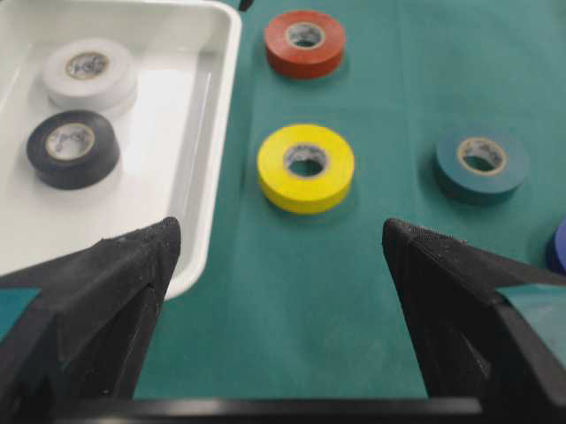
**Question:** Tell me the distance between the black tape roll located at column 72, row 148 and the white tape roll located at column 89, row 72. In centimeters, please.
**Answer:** 7.8 centimeters

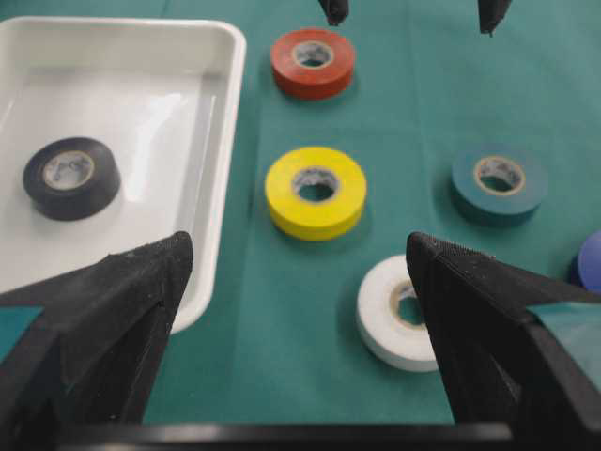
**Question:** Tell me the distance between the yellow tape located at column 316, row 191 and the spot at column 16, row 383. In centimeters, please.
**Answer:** 38.5 centimeters

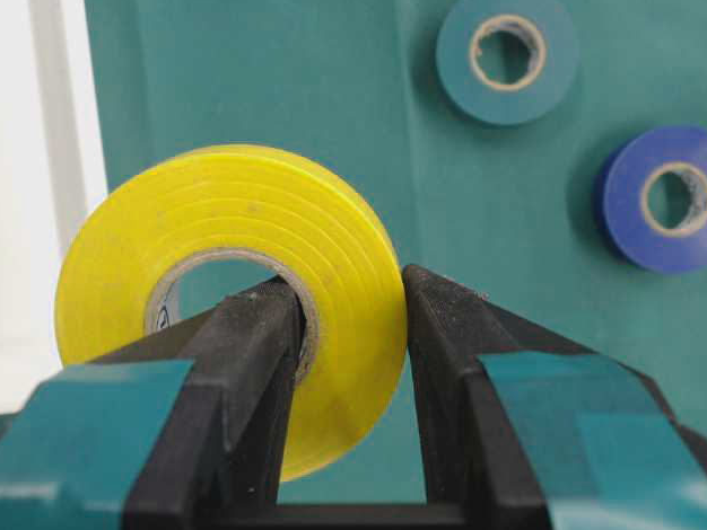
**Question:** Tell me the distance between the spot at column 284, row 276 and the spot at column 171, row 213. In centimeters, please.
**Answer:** 2.6 centimeters

